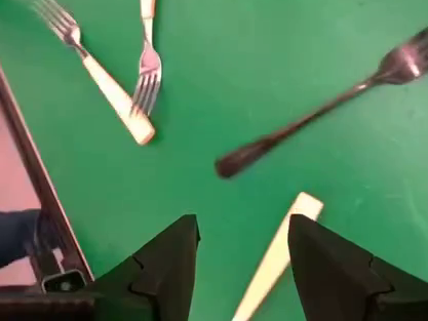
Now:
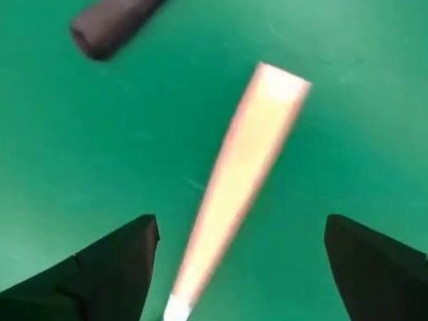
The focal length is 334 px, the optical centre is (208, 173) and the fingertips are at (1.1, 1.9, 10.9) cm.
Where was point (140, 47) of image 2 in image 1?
[246, 176]
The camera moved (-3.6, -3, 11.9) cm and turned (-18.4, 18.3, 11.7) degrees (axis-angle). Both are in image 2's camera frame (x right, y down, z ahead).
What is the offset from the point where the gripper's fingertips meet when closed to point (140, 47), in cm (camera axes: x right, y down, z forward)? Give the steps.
In image 1: (246, 176)
Lens distortion: small
Without the rotation = (246, 176) rotated by (18.4, -18.3, -11.7) degrees = (125, 67)
Parallax in y = 67 - 47 = 20 px
Pixels from centre = 67 - 173 = -106 px
Depth = (focal length * move down - pixels from centre * move ahead) / parallax = (334 * (-3) - (-106) * 11.9) / 20 = (-1002 - (-1261.4)) / 20 = 259.4 / 20 = 13.0 cm
Right of the camera = (x - centre x) * depth / focal length = (140 - 208) * 13.0 / 334 = -2.6 cm
Down from the camera = (y - centre y) * depth / focal length = (47 - 173) * 13.0 / 334 = -4.9 cm
From the fingertips = (right, down, depth) - fingertips = (-2.6, -4.9, 13.0) - (1.1, 1.9, 10.9) = (-3.7, -6.8, 2.1) cm
Between the fingers? no
